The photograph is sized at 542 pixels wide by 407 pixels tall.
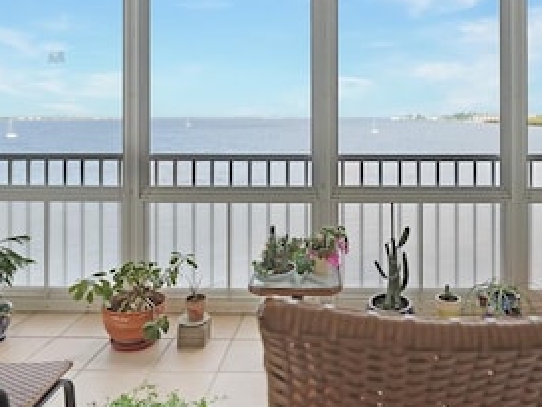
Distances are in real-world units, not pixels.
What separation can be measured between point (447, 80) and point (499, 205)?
89 cm

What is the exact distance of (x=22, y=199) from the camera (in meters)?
3.49

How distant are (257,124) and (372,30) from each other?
103cm

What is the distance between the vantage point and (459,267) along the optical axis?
3.27m

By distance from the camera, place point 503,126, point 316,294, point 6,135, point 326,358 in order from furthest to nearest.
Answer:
point 6,135
point 503,126
point 316,294
point 326,358

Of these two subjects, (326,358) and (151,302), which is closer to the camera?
(326,358)

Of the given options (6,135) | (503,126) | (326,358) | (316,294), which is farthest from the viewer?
(6,135)

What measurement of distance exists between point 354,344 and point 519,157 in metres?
2.74

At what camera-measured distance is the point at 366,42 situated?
311 centimetres

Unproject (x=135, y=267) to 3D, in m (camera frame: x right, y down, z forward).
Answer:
(-0.73, 0.33, 3.03)

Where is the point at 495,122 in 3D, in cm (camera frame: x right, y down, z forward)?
(146, -53, 304)

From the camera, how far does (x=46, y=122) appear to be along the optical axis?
3.51m

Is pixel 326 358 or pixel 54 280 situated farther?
pixel 54 280

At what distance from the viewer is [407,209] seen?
3.23 m

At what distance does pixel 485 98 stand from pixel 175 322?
2.38 metres

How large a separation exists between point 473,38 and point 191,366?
2.54 m

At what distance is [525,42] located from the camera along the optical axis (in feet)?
9.33

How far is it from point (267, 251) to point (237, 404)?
2.36ft

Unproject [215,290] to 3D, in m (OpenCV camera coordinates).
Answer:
(-0.33, 0.53, 3.43)

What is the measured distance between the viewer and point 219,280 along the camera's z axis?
11.4 feet

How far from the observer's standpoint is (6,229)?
12.1 ft

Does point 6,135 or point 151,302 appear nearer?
point 151,302

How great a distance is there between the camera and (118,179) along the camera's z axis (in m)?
3.43
